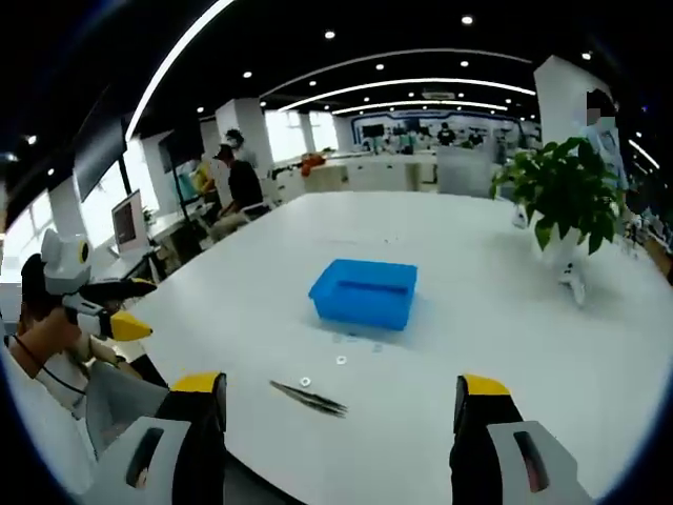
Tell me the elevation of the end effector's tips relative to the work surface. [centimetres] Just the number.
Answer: 15.3
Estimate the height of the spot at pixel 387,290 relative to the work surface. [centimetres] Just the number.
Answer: 0.0
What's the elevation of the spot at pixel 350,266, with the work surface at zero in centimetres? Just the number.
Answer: 4.2
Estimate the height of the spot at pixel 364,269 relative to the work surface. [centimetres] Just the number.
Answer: 3.8
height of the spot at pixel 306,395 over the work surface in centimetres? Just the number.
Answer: 0.0
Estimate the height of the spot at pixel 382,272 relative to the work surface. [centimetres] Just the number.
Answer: 3.6
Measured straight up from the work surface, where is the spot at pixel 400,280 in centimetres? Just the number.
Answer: 2.4
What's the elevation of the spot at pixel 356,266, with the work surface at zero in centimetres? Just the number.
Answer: 4.2
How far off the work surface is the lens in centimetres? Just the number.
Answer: 27.1
